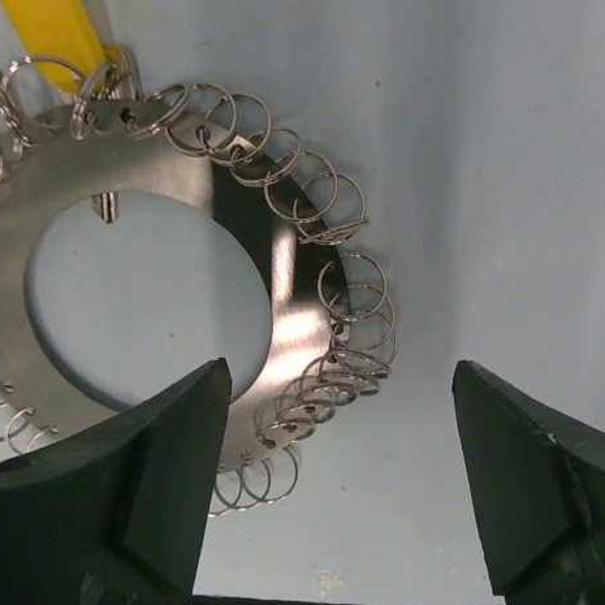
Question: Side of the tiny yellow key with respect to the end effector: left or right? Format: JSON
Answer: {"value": "left"}

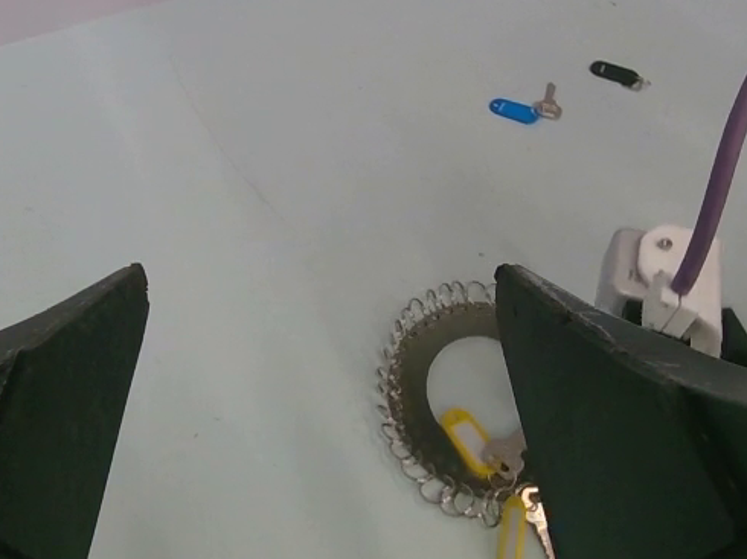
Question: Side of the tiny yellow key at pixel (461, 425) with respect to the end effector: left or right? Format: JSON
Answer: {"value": "right"}

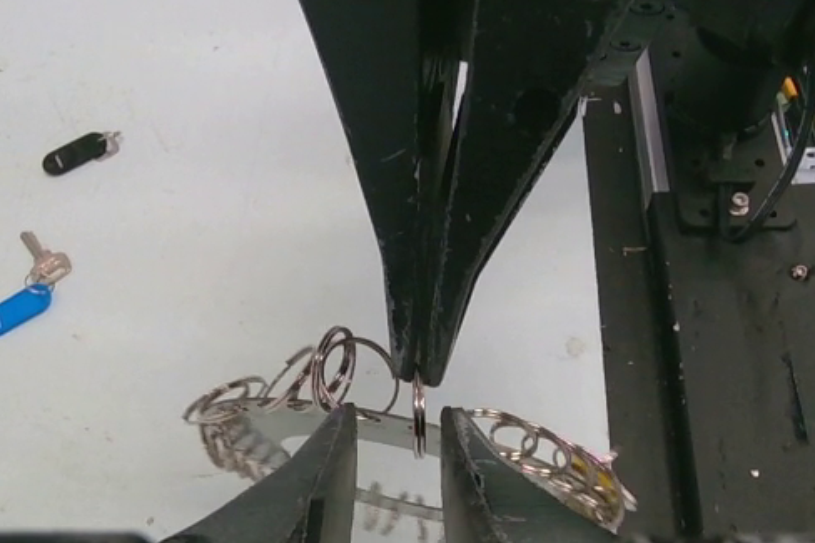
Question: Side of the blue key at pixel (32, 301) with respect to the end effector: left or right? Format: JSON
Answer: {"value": "left"}

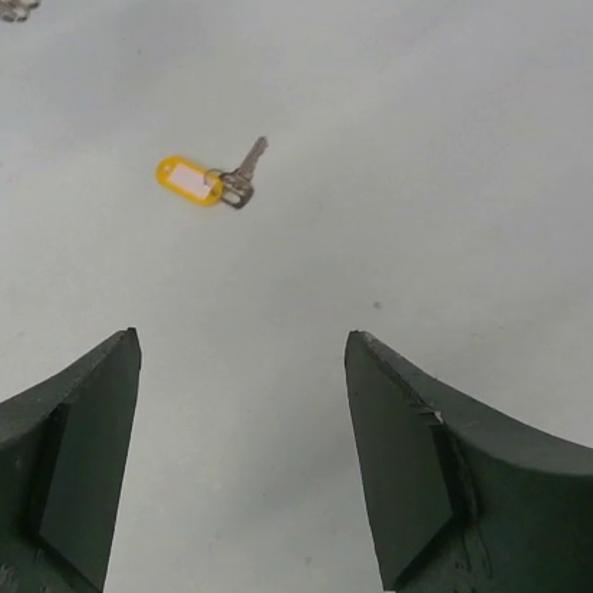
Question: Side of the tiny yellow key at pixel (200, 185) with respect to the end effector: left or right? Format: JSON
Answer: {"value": "left"}

